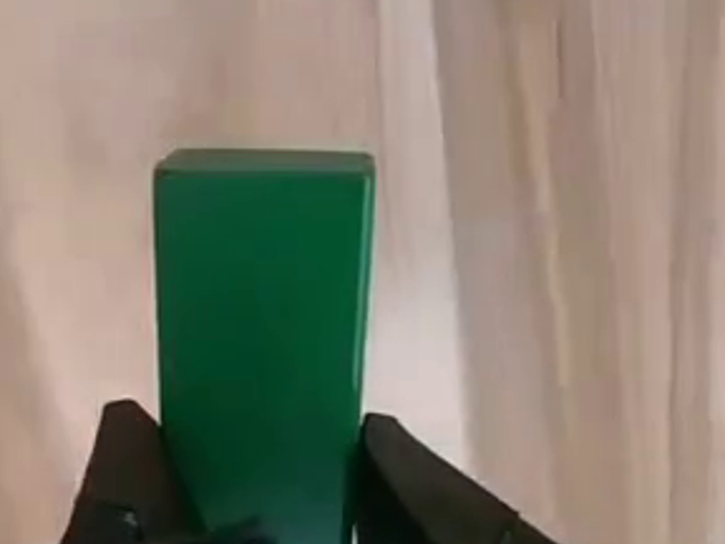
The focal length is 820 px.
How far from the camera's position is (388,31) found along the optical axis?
16.1 cm

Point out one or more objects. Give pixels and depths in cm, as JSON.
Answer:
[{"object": "green block", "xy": [258, 336], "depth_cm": 8.9}, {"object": "tabletop", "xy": [660, 235], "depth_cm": 17.6}]

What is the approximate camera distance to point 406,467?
86 mm

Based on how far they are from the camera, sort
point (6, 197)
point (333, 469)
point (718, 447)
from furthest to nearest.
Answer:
1. point (718, 447)
2. point (6, 197)
3. point (333, 469)

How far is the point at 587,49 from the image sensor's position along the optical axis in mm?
165

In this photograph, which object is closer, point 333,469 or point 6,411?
point 333,469

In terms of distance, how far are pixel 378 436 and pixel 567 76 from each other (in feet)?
0.324

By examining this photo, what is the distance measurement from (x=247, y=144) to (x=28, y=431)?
8.1 cm

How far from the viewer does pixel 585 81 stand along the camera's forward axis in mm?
167

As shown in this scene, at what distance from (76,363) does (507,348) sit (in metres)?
0.093

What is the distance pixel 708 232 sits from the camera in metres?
0.177

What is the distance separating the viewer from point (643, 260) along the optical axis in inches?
6.96

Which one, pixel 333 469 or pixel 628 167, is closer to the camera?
pixel 333 469

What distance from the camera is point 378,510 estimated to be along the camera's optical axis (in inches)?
3.40

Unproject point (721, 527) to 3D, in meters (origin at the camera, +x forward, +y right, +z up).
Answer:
(0.195, 0.081, -0.059)

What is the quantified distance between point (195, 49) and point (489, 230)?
69 millimetres

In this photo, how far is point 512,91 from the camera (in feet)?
0.544

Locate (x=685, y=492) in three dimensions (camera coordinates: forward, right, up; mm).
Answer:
(192, 72, -50)
